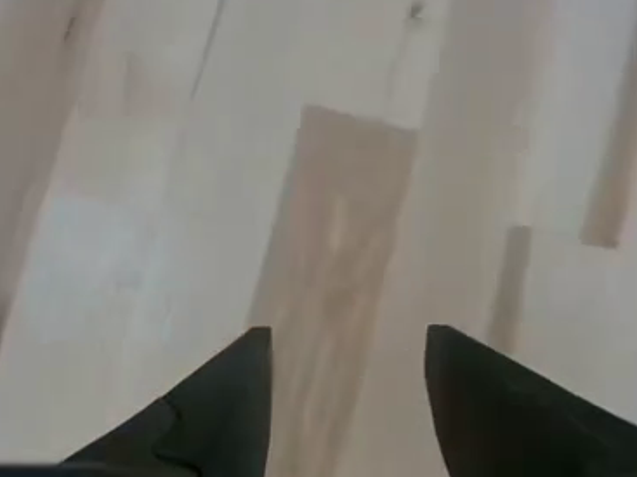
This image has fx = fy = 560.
Along the camera's viewing axis, the surface at (108, 415) is 204 mm out.
From the viewpoint of this photo, the surface at (460, 226) is 222 mm away.
The direct distance between the surface at (509, 425) and the surface at (460, 226) works out to 156 mm.
Between the surface at (509, 425) and the surface at (592, 358), the one more in the foreground is the surface at (509, 425).
Relative to the camera, the surface at (618, 132) sits at a depth of 232 mm.
The scene depth at the surface at (575, 335) is 220 mm.
The range from the camera to the surface at (415, 132) is 226 mm.
The distance separating the surface at (415, 132) and the surface at (618, 132) is roughly 84 mm.
